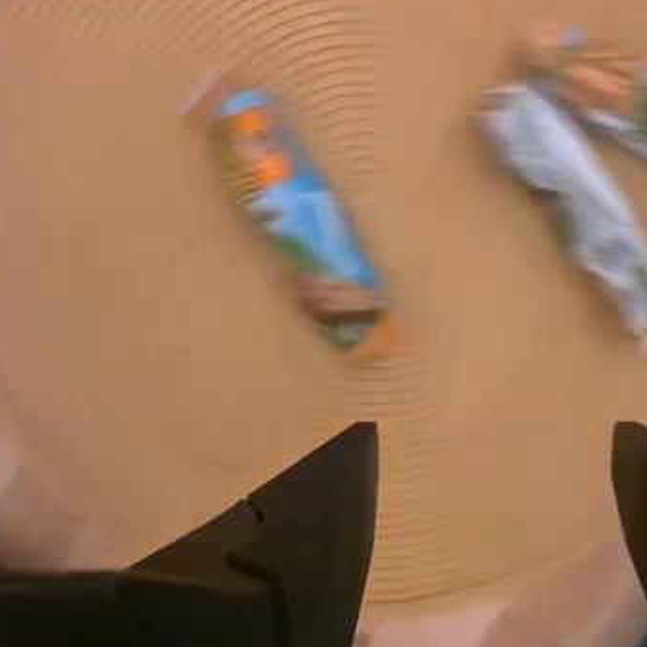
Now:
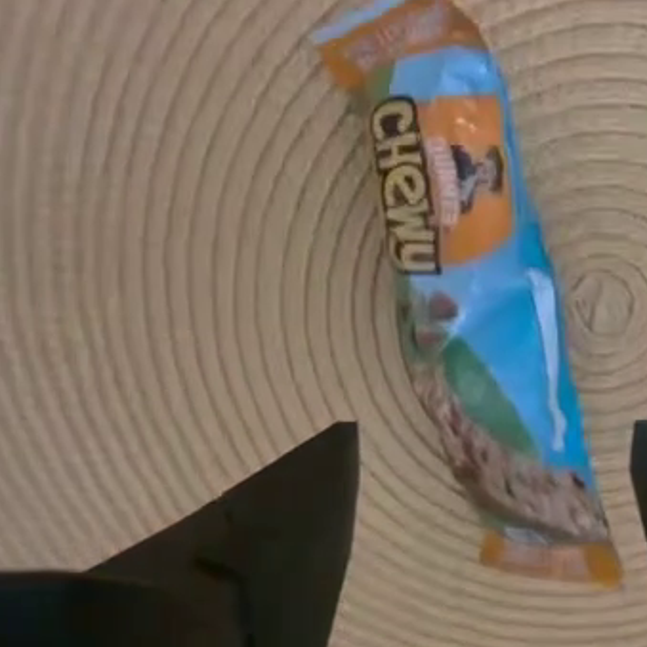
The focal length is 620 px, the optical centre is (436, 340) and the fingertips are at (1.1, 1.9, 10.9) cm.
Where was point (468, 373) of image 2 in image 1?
[295, 247]
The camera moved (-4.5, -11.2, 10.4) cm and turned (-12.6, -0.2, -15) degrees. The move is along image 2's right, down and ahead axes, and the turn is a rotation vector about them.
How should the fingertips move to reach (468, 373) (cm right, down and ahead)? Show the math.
Match in image 1: (295, 247)
Lens distortion: small
With the camera's turn undone = (295, 247) rotated by (12.6, 0.2, 15) degrees = (337, 66)
Shift in y = 66 − 373 = -307 px
Pixels from centre = 66 − 340 = -274 px
Depth = (focal length × move down − pixels from centre × move ahead) ÷ shift = (620 × (-11.2) − (-274) × 10.4) ÷ (-307) = (-6944 − (-2849.6)) ÷ (-307) = -4094.4 ÷ (-307) = 13.3 cm
Right of the camera = (x − centre x) × depth ÷ focal length = (468 − 436) × 13.3 ÷ 620 = 0.7 cm
Down from the camera = (y − centre y) × depth ÷ focal length = (373 − 340) × 13.3 ÷ 620 = 0.7 cm
From the fingertips = (right, down, depth) − fingertips = (0.7, 0.7, 13.3) − (1.1, 1.9, 10.9) = (-0.4, -1.2, 2.4) cm
Would the fingertips close on that exact spot? no
